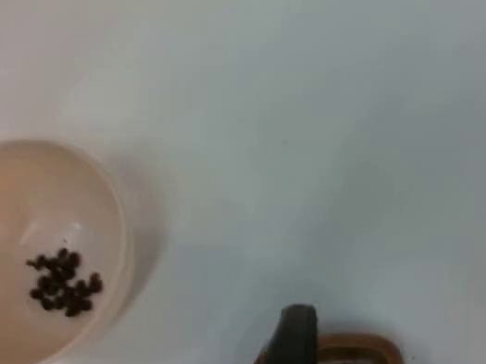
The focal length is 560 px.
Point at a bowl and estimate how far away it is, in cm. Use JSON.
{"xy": [60, 203], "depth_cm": 40.5}
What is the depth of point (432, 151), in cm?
40.4
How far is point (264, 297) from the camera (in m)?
0.385
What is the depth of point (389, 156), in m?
0.406
